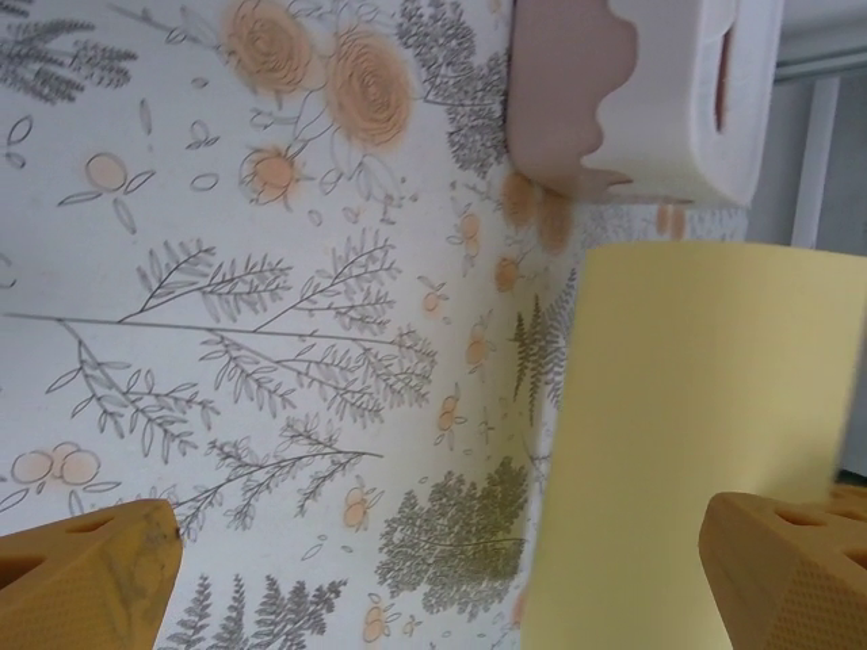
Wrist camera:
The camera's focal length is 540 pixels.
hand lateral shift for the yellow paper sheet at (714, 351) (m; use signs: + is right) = 0.096
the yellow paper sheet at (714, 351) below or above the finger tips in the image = above
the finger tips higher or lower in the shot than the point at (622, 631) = higher
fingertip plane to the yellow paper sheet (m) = 0.094
